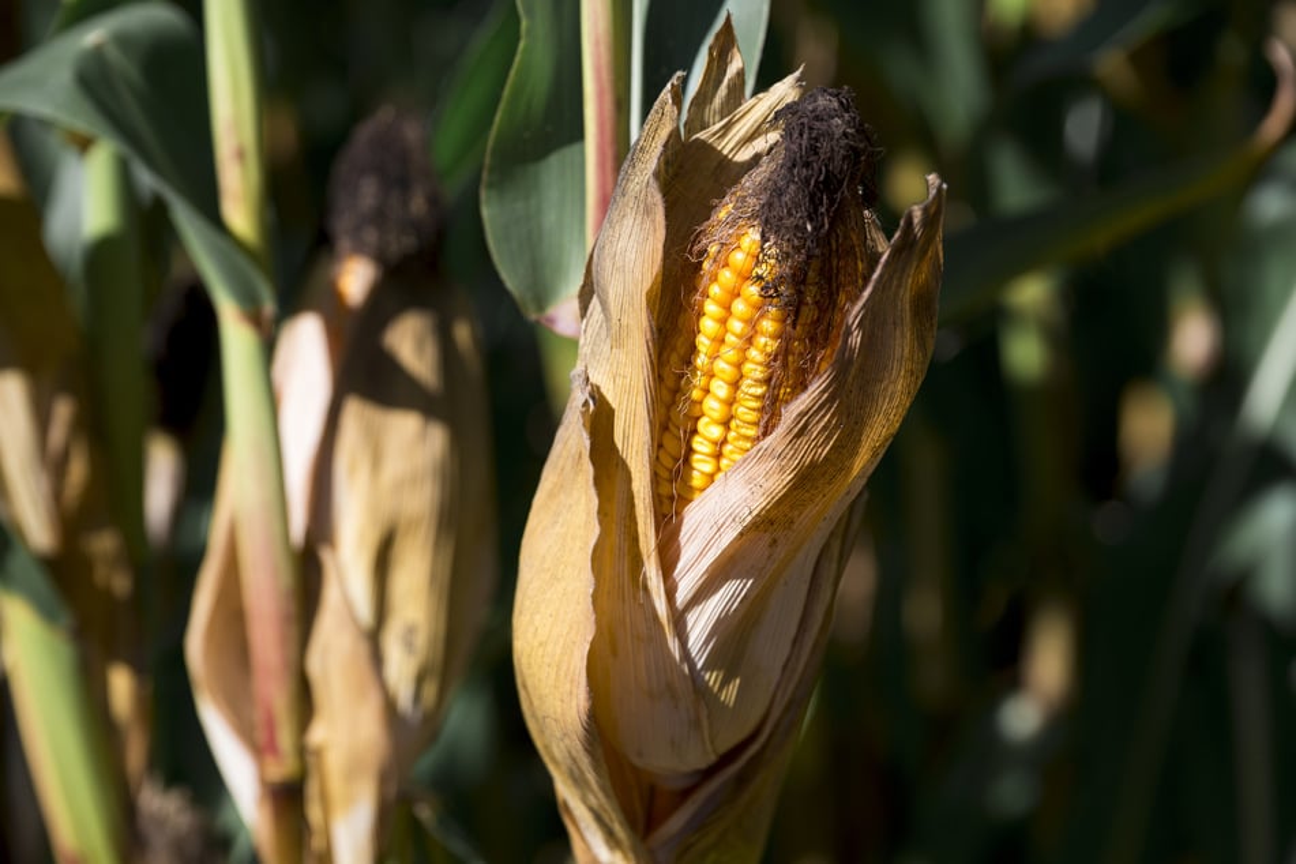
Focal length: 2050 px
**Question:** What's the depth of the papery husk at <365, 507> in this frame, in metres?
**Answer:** Approx. 0.550m.

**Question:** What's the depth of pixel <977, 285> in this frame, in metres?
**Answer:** Approx. 0.572m.

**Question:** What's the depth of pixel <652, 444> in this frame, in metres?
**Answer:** Approx. 0.435m.

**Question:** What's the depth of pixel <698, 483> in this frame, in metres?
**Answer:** Approx. 0.443m.

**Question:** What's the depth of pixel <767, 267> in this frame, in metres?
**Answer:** Approx. 0.421m.

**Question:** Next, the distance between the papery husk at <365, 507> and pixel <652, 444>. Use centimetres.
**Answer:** Approx. 13.9cm.

